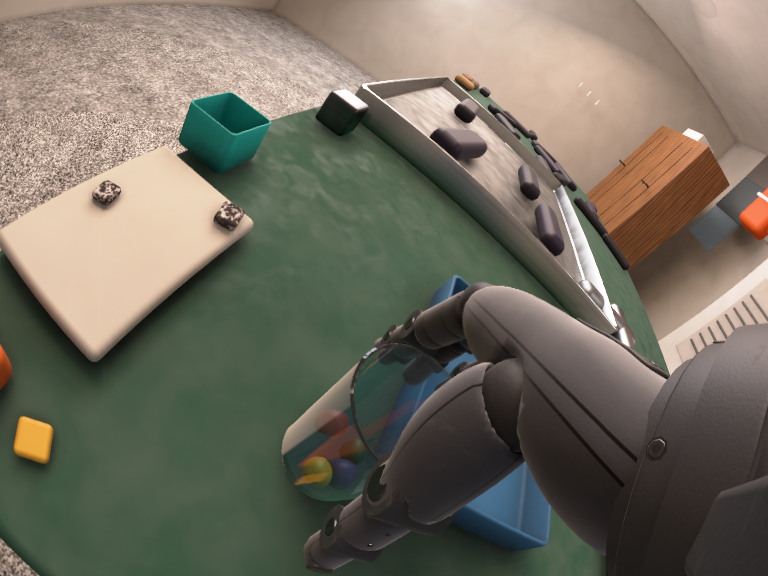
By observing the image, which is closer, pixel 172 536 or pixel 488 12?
pixel 172 536

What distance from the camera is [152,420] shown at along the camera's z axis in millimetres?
157

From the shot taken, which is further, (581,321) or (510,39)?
(510,39)

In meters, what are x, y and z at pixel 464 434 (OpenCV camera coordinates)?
(0.019, 0.035, 0.080)

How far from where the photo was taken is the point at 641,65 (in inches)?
113.98

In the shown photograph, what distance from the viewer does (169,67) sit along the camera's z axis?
69.02 inches

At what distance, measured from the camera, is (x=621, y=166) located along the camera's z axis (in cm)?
324.4

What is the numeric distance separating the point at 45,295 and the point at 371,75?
4.705 m

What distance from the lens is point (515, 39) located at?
10.751ft

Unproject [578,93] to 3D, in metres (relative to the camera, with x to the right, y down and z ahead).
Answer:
(2.248, -2.248, 3.381)

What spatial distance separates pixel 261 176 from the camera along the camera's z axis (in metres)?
0.325

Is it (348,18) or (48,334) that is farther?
(348,18)

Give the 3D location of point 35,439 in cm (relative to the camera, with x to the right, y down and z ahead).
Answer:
(-16.3, 7.1, 10.4)

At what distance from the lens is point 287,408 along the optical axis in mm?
212

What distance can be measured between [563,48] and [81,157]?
174.98 inches

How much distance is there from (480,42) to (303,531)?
4543 millimetres

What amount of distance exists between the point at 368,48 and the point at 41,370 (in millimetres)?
4758

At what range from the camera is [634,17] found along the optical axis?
102.53 inches

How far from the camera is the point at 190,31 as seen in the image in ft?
7.205

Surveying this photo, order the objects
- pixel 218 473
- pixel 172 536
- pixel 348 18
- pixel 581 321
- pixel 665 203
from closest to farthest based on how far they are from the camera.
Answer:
pixel 581 321 → pixel 172 536 → pixel 218 473 → pixel 665 203 → pixel 348 18

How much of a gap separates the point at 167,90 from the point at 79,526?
2.251m

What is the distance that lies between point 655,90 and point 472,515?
4849 millimetres

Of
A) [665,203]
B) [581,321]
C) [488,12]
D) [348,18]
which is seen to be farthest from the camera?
[348,18]
